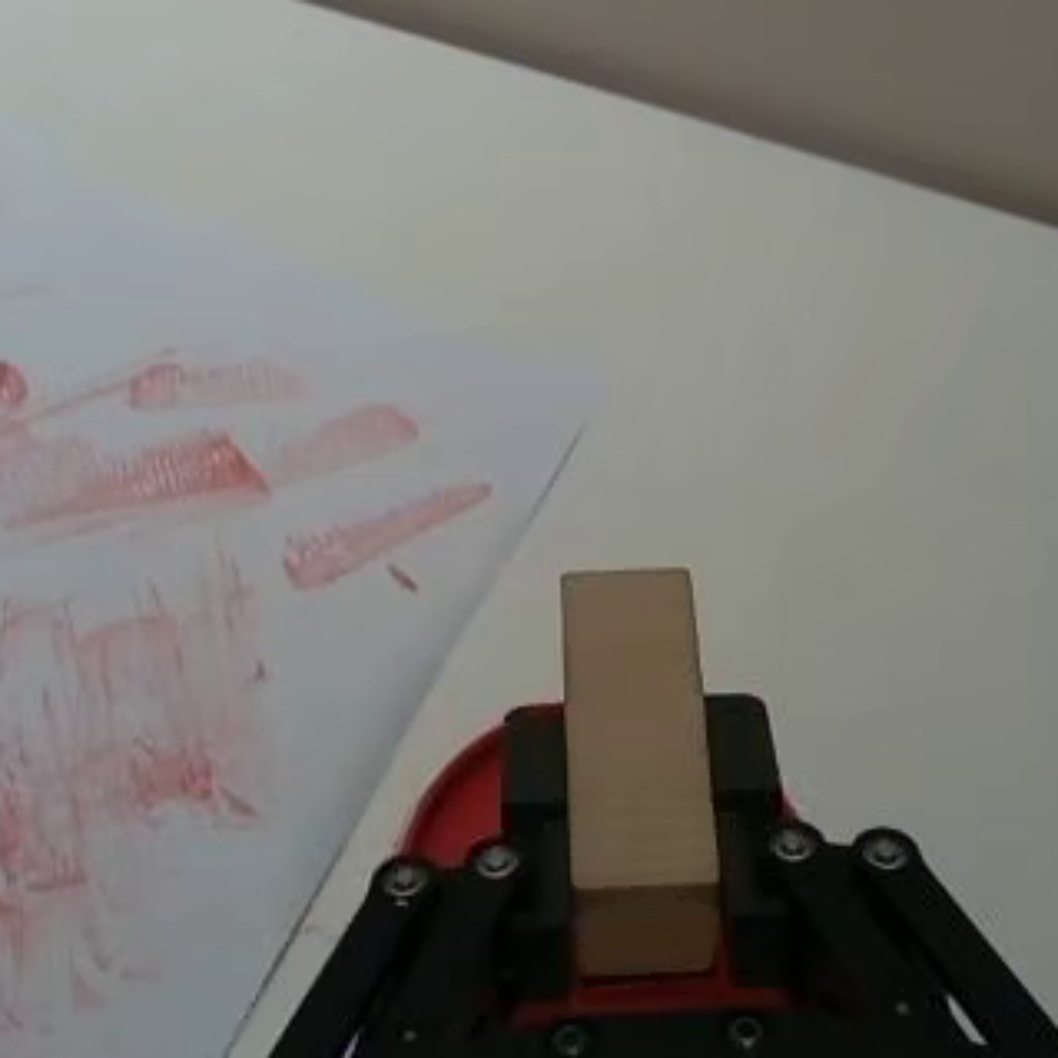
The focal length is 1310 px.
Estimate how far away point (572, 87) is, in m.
0.34
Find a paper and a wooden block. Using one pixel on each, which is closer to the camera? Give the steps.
Paper: at (24, 545), depth ≈ 22.6 cm
Wooden block: at (645, 854), depth ≈ 15.6 cm
Comparison: 15.6 < 22.6
Closer to the camera: wooden block
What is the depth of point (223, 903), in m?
0.20
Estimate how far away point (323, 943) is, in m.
0.20
